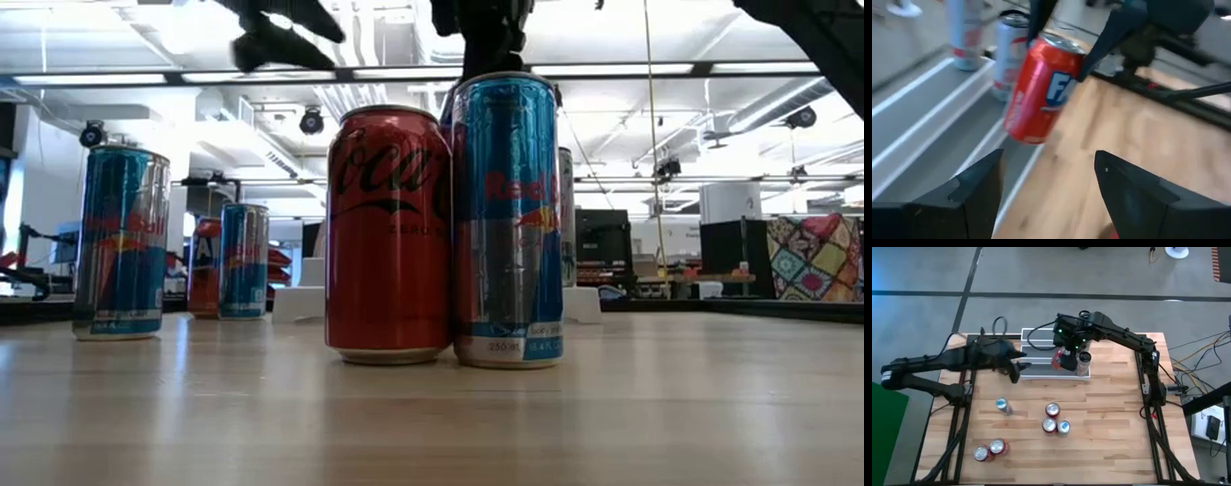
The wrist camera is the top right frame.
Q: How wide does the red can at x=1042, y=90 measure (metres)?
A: 0.056 metres
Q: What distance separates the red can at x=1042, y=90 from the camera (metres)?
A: 0.217 metres
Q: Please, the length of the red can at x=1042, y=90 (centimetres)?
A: 12.4 centimetres
